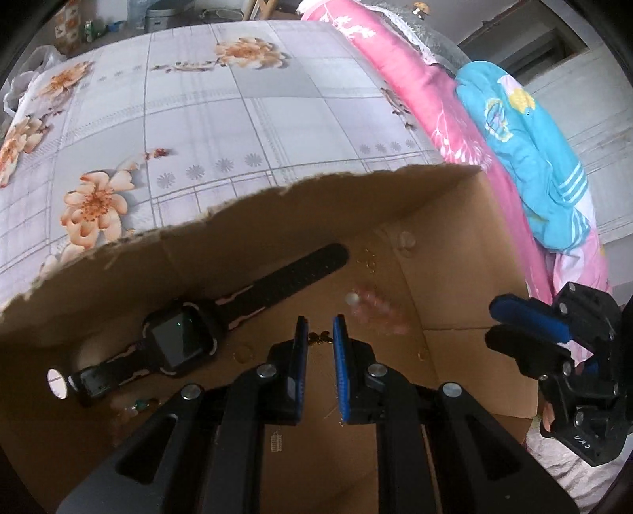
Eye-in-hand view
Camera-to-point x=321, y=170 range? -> Around 21.0 cm.
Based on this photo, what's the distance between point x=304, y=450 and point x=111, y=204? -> Around 23.6 cm.
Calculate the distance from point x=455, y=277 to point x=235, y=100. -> Around 25.7 cm.
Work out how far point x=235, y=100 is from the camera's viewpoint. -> Around 19.0 cm.
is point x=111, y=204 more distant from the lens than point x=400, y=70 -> No.
